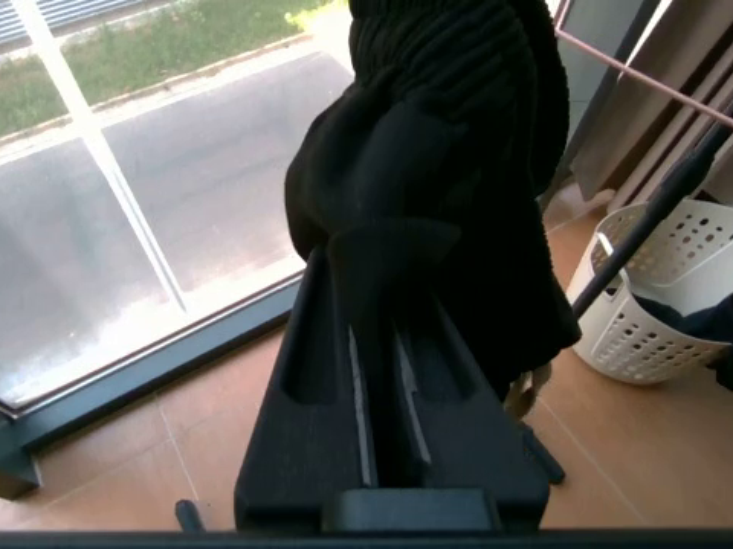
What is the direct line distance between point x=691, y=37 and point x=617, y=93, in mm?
about 216 millimeters
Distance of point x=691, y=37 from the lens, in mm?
about 1097 millimeters
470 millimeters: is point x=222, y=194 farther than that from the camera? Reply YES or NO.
YES
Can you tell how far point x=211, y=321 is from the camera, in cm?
about 130.9 centimeters
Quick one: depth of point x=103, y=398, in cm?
about 116.9 centimeters
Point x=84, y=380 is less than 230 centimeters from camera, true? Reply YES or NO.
YES
